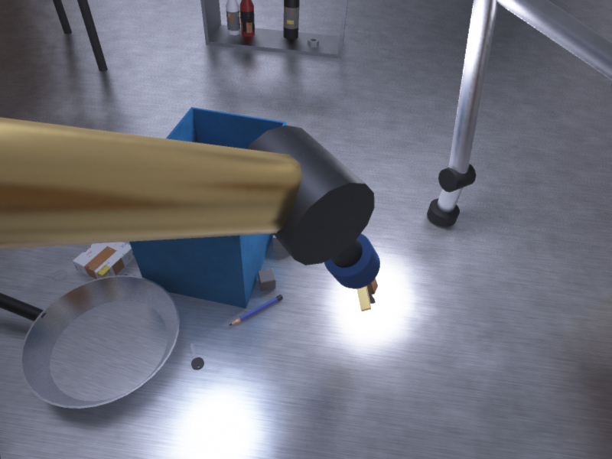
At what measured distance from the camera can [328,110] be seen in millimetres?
1301

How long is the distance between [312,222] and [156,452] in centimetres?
45.0

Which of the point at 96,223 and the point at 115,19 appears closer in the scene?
the point at 96,223

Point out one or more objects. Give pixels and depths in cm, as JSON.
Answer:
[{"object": "key", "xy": [196, 359], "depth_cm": 69.6}, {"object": "box", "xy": [104, 259], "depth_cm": 80.4}, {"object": "pencil", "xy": [257, 309], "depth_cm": 76.4}, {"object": "block", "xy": [266, 279], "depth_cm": 78.9}]

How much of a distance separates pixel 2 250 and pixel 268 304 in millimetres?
558

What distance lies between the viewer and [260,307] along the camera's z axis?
76.7 cm

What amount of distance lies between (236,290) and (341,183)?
1.395 ft

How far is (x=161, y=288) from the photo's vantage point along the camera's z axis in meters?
0.744

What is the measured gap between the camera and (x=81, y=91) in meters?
1.306

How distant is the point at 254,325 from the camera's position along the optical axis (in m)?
0.751

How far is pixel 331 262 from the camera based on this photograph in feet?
1.821

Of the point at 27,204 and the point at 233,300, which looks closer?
the point at 27,204

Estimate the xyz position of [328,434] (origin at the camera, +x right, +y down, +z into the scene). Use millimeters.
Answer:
(34, 309, 626)

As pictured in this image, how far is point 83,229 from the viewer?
0.259 meters

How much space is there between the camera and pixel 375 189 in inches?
40.97

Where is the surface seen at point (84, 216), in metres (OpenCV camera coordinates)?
(-0.135, -0.008, 0.253)

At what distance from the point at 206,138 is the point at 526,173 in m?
0.841

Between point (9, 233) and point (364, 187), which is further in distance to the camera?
point (364, 187)
